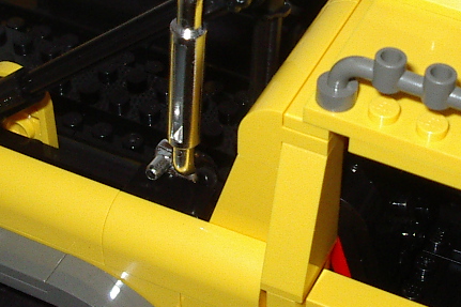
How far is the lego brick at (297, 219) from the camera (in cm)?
20.8
